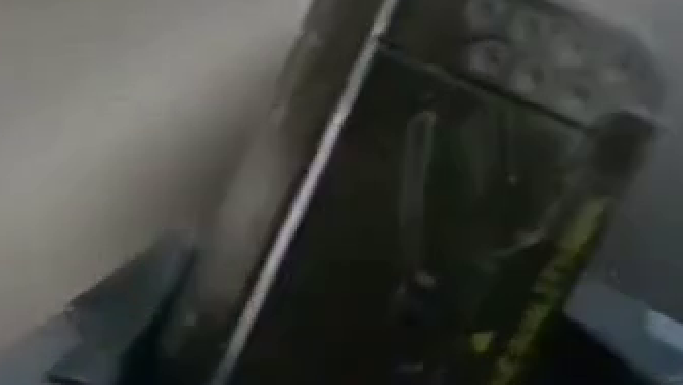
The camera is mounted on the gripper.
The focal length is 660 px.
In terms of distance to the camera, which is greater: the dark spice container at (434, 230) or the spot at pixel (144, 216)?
the spot at pixel (144, 216)
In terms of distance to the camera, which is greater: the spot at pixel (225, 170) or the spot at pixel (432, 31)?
the spot at pixel (225, 170)
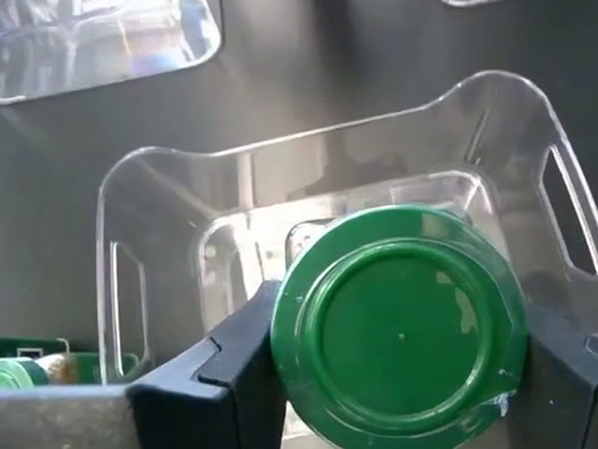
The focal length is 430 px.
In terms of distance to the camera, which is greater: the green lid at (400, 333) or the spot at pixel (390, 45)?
the spot at pixel (390, 45)
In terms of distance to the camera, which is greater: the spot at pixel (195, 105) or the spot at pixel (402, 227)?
the spot at pixel (195, 105)
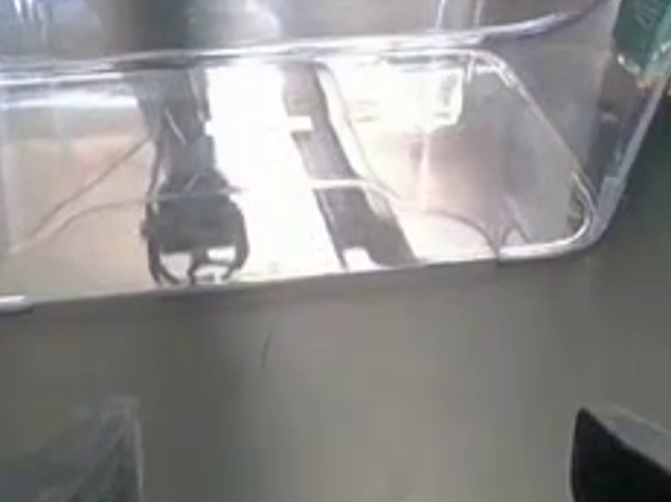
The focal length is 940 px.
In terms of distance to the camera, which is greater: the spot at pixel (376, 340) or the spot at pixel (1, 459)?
the spot at pixel (376, 340)
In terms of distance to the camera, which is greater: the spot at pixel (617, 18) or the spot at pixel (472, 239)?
the spot at pixel (472, 239)
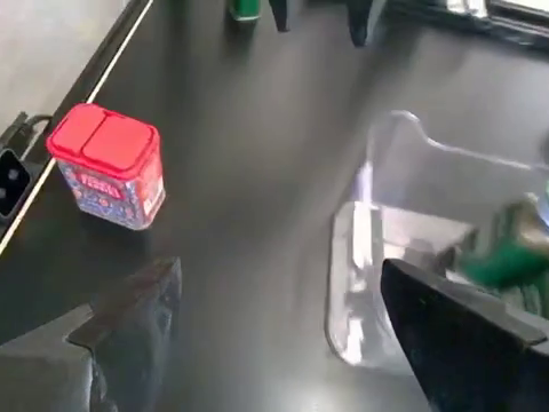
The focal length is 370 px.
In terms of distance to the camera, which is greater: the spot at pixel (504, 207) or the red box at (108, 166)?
the spot at pixel (504, 207)
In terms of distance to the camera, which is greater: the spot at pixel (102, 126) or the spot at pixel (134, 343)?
the spot at pixel (102, 126)
